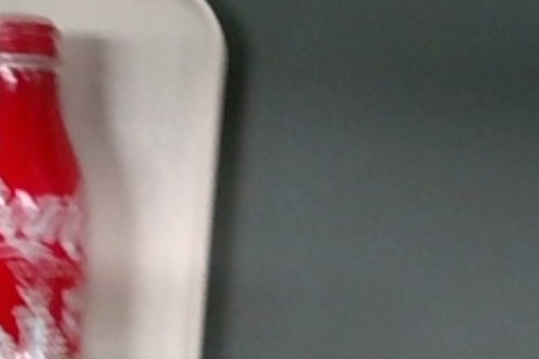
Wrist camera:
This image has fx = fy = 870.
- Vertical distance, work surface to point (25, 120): 3.4 centimetres
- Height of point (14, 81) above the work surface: 3.4 centimetres
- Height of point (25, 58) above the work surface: 3.2 centimetres
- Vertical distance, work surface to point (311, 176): 0.0 centimetres
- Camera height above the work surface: 39.3 centimetres
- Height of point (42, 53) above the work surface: 2.7 centimetres
